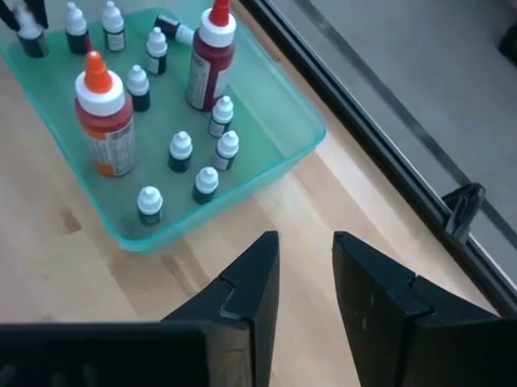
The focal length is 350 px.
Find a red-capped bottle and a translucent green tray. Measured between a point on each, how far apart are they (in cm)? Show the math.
Red-capped bottle: pixel (212, 42), depth ≈ 27.2 cm
Translucent green tray: pixel (279, 127), depth ≈ 34.7 cm
Difference across the image ≈ 7.3 cm
Depth difference = 34.7 - 27.2 = 7.5 cm
Straight-line distance = sqrt(difference across the image^2 + depth difference^2) = sqrt(7.3^2 + 7.5^2) = 10.5 cm
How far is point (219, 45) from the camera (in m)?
0.28
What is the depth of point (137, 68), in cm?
28.6
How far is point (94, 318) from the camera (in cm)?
24.7
